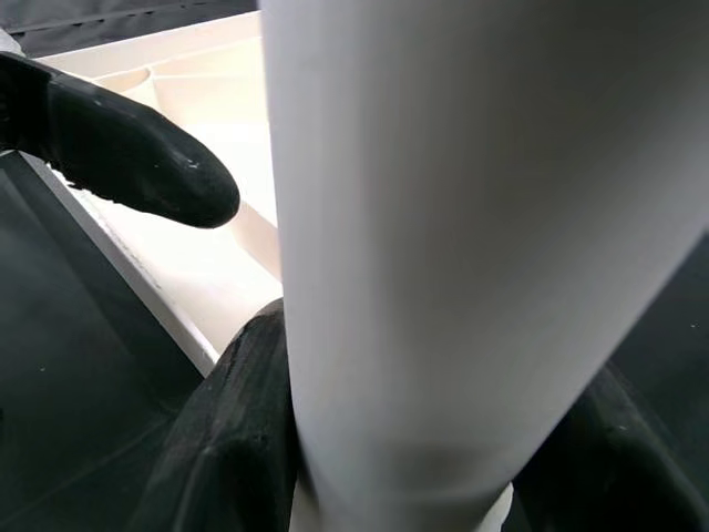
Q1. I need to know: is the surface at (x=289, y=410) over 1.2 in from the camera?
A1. Yes

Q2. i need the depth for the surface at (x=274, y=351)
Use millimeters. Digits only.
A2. 66

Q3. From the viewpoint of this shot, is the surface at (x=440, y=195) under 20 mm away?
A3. No

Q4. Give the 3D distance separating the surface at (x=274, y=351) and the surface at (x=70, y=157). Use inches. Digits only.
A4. 4.0

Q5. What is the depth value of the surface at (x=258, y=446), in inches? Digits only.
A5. 2.2

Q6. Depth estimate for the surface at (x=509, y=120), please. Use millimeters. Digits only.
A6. 43

